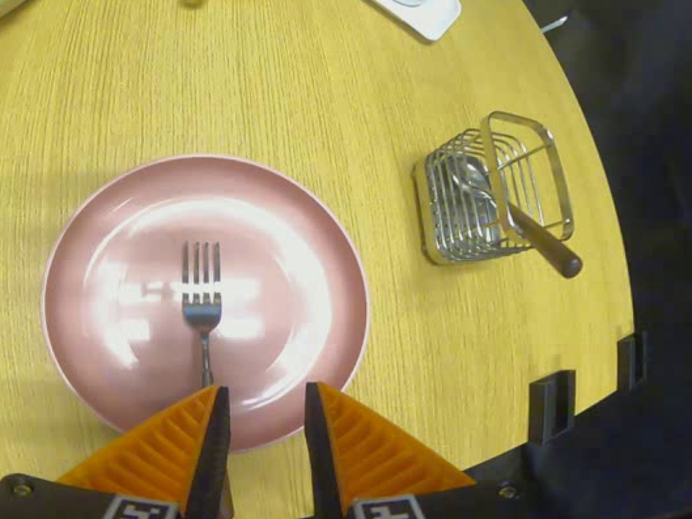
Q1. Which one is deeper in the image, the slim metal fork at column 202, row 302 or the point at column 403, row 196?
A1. the point at column 403, row 196

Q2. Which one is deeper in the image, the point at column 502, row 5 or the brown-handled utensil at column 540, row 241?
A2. the point at column 502, row 5

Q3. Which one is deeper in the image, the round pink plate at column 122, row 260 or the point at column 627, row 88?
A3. the point at column 627, row 88

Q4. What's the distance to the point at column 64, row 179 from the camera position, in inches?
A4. approximately 9.2 inches

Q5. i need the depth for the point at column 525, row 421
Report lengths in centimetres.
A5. approximately 36.5 centimetres

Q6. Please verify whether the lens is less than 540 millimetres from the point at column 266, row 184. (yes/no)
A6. yes

